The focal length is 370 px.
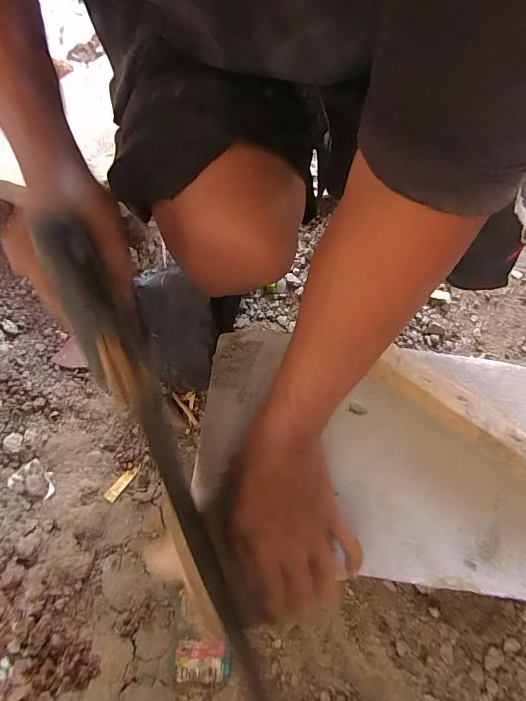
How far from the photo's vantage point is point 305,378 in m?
0.248

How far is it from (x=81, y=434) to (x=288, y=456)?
375 mm

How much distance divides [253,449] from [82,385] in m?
0.374

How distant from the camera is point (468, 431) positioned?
1.005 feet

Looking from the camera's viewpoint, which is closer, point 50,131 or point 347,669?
point 50,131

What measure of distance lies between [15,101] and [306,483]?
0.343 meters

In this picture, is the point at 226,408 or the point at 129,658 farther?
the point at 129,658

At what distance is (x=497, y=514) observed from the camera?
31.3 centimetres

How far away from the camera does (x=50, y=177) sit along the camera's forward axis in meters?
0.266

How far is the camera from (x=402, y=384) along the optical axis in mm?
317

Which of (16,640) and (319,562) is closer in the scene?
(319,562)

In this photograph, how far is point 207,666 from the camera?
1.518ft

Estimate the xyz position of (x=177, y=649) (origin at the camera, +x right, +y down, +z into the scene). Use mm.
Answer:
(-107, 375, 465)

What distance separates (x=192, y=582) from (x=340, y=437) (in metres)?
0.168

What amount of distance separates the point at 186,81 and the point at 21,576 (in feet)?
1.859

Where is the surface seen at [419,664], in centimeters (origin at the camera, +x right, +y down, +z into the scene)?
(20.0, 40.2, 47.5)

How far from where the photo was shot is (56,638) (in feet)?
1.445

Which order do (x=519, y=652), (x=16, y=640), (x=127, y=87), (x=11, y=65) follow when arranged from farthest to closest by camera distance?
(x=519, y=652)
(x=16, y=640)
(x=127, y=87)
(x=11, y=65)

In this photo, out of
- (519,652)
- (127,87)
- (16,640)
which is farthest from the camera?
(519,652)

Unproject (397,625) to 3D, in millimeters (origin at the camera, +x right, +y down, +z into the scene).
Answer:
(177, 361, 487)

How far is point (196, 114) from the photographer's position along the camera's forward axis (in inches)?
11.08

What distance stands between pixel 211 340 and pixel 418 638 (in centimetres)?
47.2

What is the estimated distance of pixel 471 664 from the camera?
47.6 cm
